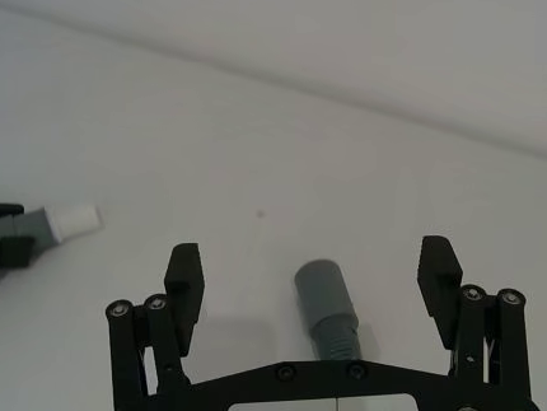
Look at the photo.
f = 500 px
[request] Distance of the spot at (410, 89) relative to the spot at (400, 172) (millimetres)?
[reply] They're about 82 mm apart.
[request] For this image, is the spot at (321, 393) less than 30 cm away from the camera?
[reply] yes
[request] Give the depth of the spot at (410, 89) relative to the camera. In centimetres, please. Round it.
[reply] 41 cm or so.
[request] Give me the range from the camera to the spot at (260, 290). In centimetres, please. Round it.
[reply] About 29 cm from the camera.
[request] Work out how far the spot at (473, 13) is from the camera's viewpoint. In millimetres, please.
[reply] About 348 mm from the camera.
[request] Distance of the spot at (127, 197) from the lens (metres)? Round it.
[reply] Looks like 0.34 m.
